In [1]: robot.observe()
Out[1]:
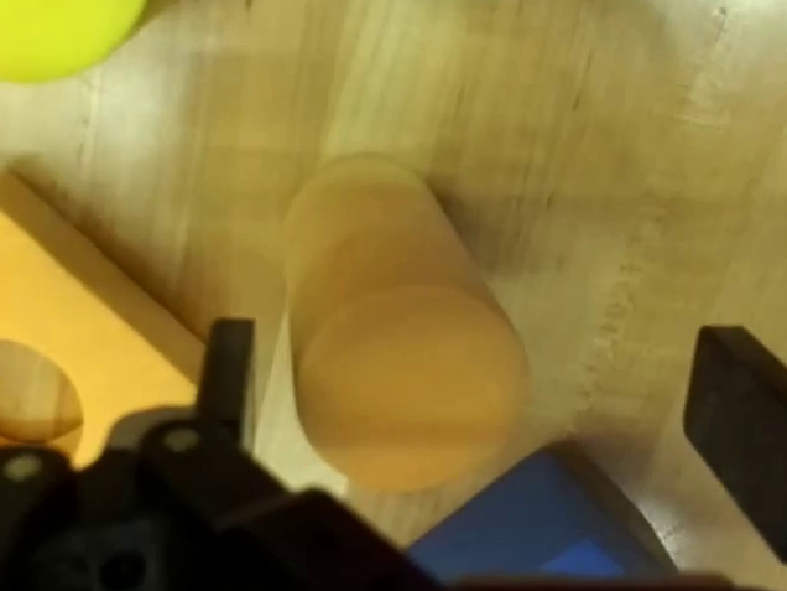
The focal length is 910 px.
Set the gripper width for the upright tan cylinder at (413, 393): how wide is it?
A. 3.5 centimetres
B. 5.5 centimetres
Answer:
A
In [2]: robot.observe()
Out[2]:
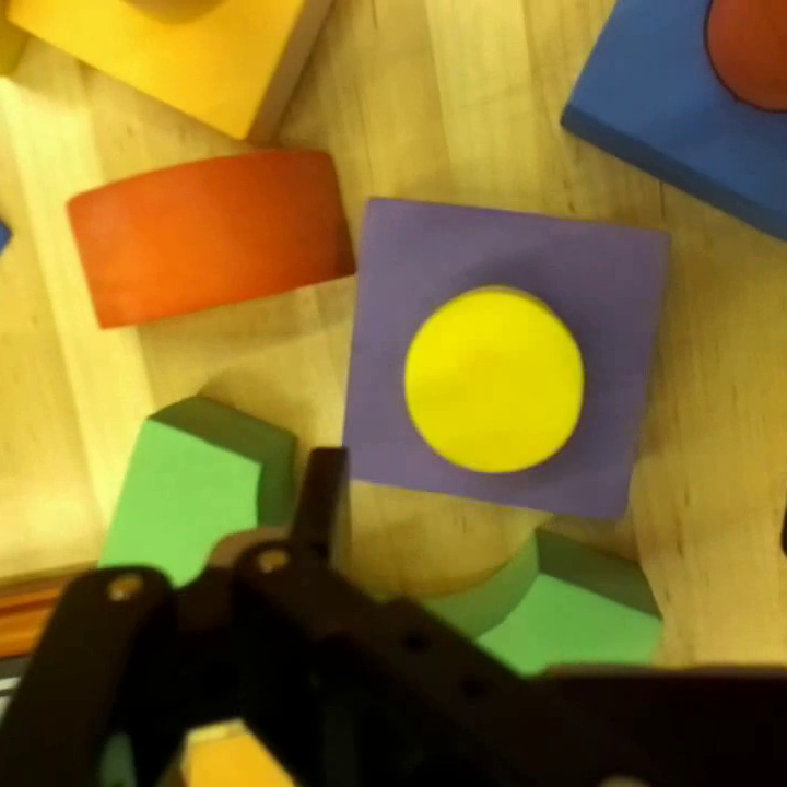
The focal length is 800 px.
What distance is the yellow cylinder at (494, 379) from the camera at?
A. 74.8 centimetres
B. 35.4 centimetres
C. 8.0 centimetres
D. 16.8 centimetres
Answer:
D
